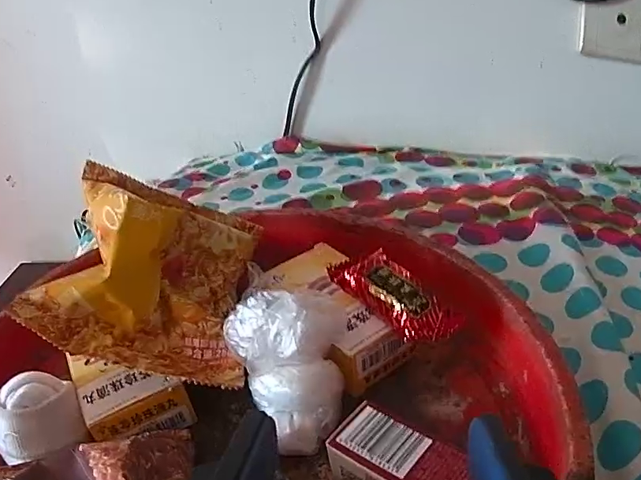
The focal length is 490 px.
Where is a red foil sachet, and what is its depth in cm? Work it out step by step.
Pixel: (395, 294)
Edge pixels: (350, 260), (448, 337)
Apparent span = sqrt((448 - 350)**2 + (337 - 260)**2) = 125 px
Physical span ~ 6.2 cm
Depth = focal length * physical span / apparent span = 490 * 6.2 / 125 = 24.3 cm
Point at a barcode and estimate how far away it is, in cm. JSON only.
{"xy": [382, 439], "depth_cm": 18.1}
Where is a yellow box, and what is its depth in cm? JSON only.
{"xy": [136, 406], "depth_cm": 19.6}
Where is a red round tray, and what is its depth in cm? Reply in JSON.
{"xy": [546, 377], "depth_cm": 19.8}
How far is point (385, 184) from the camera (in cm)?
42.2
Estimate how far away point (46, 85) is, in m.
0.466
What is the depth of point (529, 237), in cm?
34.5
